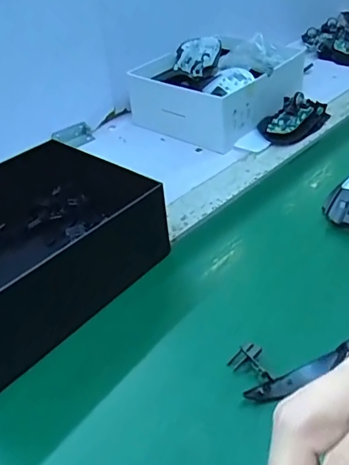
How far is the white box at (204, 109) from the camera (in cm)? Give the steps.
Edge pixels: (128, 94), (302, 87)
Real size: about 29.2 cm
Apparent size = sqrt((302 - 128)^2 + (94 - 87)^2) = 174 px
Focal length: about 480 px
Depth = focal length * real size / apparent size = 480 * 29.2 / 174 = 80.6 cm
